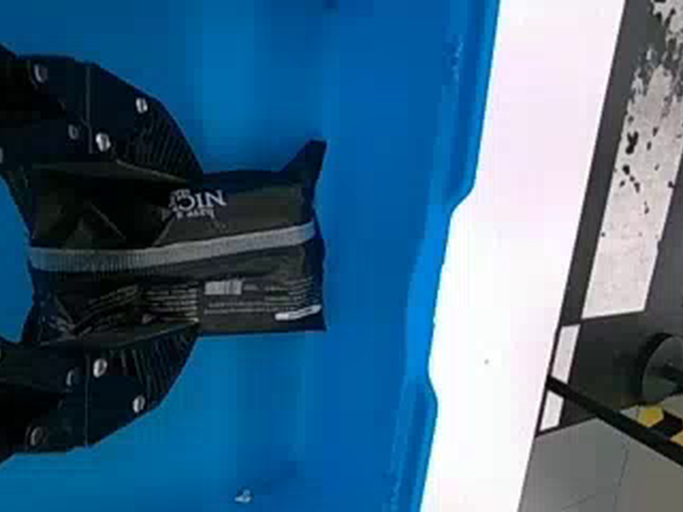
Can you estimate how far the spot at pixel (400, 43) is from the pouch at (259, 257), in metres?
0.104 metres
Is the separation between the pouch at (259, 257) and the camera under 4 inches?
no
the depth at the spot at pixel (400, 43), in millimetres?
183 millimetres
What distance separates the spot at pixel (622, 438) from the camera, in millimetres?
1995 millimetres
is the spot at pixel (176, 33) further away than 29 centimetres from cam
no
